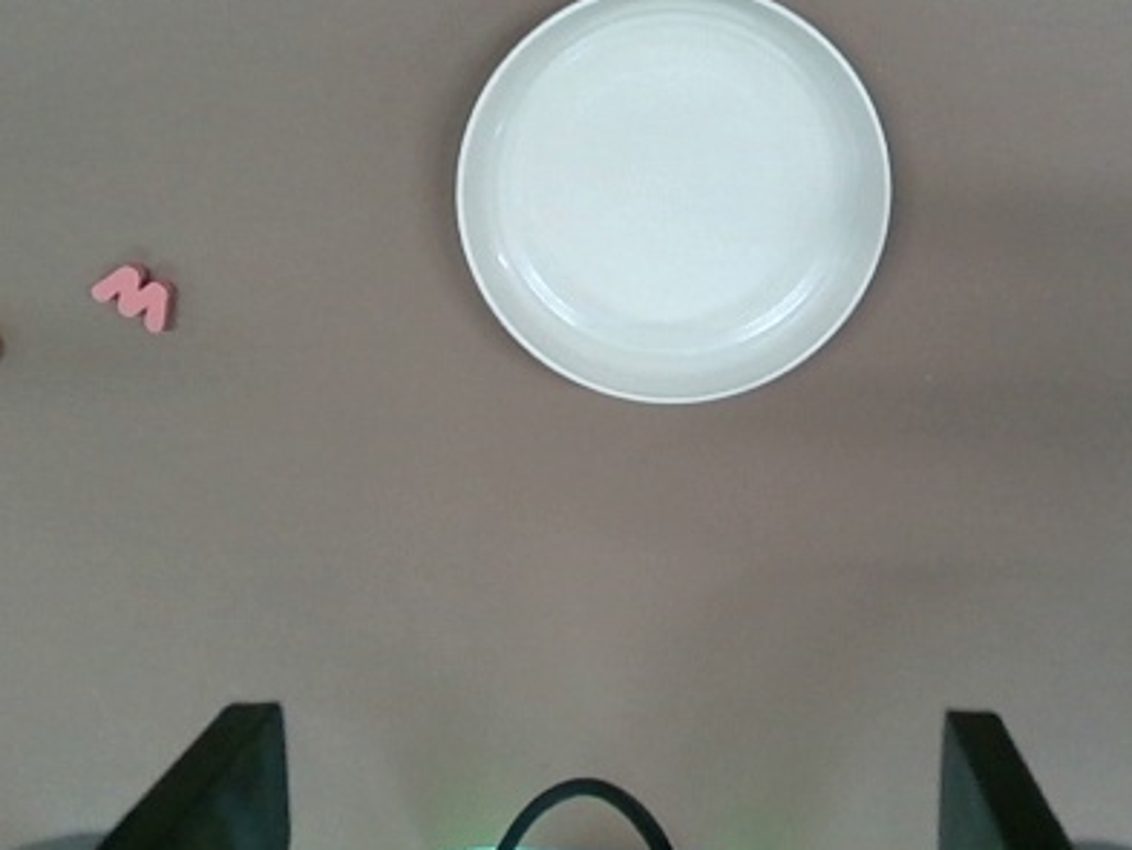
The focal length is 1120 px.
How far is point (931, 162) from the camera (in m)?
0.53
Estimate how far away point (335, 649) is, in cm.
61.6
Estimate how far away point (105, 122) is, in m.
0.51
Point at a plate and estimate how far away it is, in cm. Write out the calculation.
Location: (675, 159)
Endpoints: (459, 191), (888, 191)
Span in the image = 888 - 459 = 429 px
Actual span ≈ 19.7 cm
Depth = focal length * actual span / span in the image = 1120 * 19.7 / 429 = 51.4 cm
